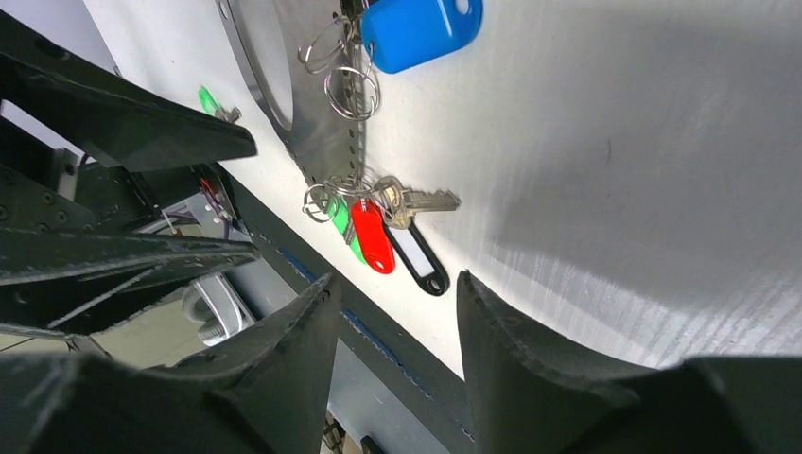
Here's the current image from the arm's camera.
Q: Give the lateral move that would center the gripper on the blue tag near (416, 30). (in meters)
A: Right by 0.006 m.
Q: how much further forward from the gripper tips to the blue tag near (416, 30)
(in meters)
A: About 0.041 m.
Q: Robot, how far are your fingertips from the silver key near (408, 202) (meters)?
A: About 0.041 m.
